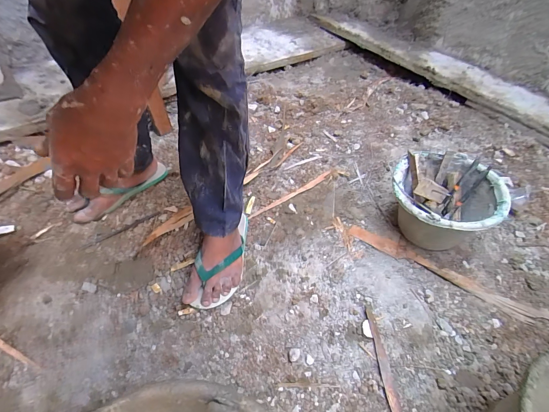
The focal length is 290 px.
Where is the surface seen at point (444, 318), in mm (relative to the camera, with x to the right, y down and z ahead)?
(398, 264, 645)

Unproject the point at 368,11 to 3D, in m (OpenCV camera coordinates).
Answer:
(0.579, -1.180, 1.783)

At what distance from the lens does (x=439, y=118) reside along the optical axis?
50.05 inches

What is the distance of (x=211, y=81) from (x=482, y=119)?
4.239ft

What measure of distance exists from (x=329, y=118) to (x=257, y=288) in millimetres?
808

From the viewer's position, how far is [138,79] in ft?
1.102

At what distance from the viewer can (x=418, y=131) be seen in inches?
46.13

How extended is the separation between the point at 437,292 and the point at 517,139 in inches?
35.61

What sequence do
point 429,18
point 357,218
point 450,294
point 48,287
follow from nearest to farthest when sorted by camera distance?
point 48,287 < point 450,294 < point 357,218 < point 429,18

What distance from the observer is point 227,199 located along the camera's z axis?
0.607 meters

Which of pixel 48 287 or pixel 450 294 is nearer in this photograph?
pixel 48 287

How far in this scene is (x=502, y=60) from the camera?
4.529 feet

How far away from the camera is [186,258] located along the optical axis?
2.382 feet

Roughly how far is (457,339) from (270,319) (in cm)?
42.4

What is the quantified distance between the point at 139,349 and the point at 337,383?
0.393m

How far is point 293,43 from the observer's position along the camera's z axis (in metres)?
1.523

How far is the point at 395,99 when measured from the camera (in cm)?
136.1

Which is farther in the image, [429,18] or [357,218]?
[429,18]

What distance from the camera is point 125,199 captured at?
0.811 metres

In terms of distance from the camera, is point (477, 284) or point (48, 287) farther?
point (477, 284)

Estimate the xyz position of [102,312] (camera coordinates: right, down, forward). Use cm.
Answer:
(-35.4, 22.2, 61.4)

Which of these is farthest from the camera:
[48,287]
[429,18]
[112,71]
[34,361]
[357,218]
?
[429,18]

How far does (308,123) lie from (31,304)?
0.981 m
